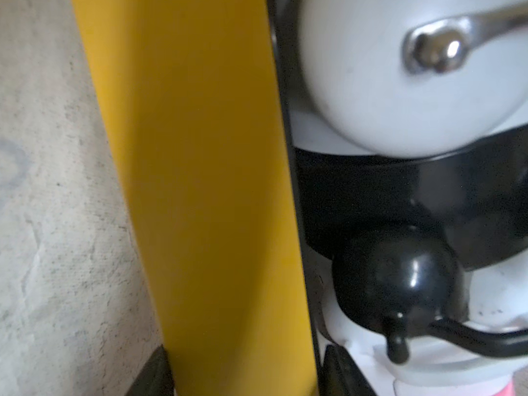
Question: What is the two-direction offset between the gripper axis and the yellow slab @ [192, 141], in centimeters? Leave out the unit. Use signs: + is right and up.
Answer: (-1.4, 6.1)

Question: Camera view: the white alarm clock @ [430, 30] left or right of the gripper?
Answer: right

Question: How far into the scene is the yellow slab @ [192, 141], counting from the camera, in centimeters? Leave out the unit.
Answer: 7.1

